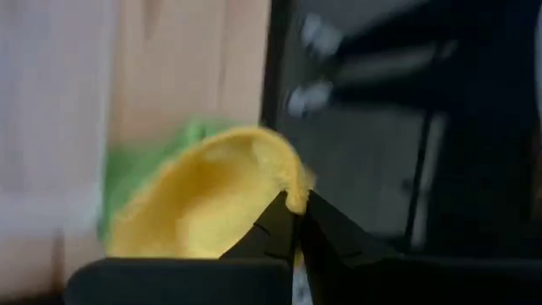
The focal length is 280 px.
The green towel located at x=133, y=175 is how far from the camera, in cm? Number only.
26.4
How much more depth does the spot at pixel x=107, y=80 have than the spot at pixel x=355, y=241, in cm? Number only.
18.2
what depth is the spot at pixel x=59, y=274 at
I need it in cm. Number only.
25.3
From the camera's point of view, is the spot at pixel x=177, y=109 or the spot at pixel x=277, y=91 farther away?
spot at pixel x=277, y=91
Work out how far the spot at pixel x=190, y=135 is from the camera's viewpoint. I need it in cm. Number only.
28.2
The spot at pixel x=34, y=169 is how far from the camera, in cm? Number only.
23.4
How far off is the spot at pixel x=177, y=109 from the green towel located at x=133, y=175, in cm? Number only.
7.5
Roughly how far is the spot at pixel x=59, y=274 from the spot at pixel x=190, y=135 in the actual scene, in cm? Number only.
17.3
